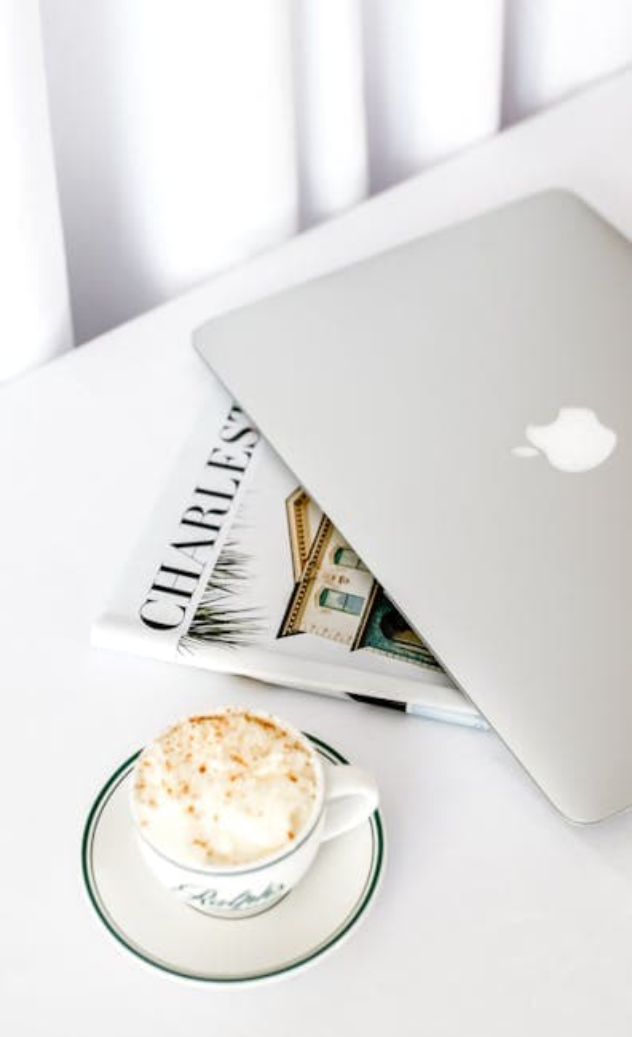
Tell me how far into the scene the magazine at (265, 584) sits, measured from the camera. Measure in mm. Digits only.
1134

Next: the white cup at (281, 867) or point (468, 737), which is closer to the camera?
white cup at (281, 867)

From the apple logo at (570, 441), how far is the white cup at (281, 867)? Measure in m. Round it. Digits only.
0.35

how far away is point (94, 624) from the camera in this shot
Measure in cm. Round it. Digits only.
111

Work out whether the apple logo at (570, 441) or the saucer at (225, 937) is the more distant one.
apple logo

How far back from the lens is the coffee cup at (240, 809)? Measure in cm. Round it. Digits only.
93

